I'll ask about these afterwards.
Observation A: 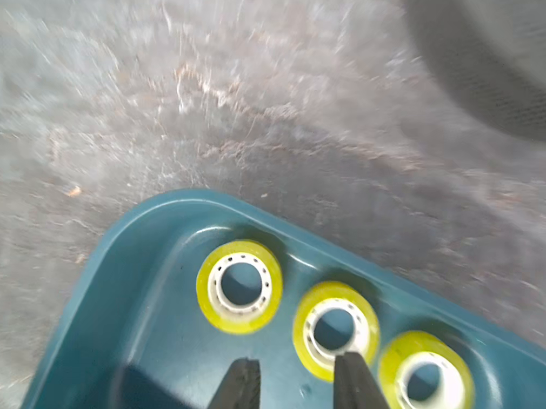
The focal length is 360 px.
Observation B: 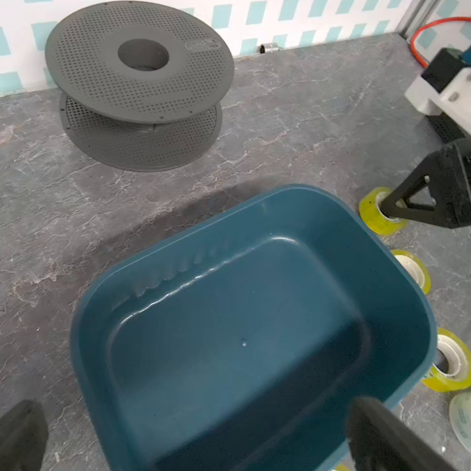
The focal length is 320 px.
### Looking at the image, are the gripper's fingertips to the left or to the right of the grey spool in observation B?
right

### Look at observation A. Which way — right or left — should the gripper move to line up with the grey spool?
right

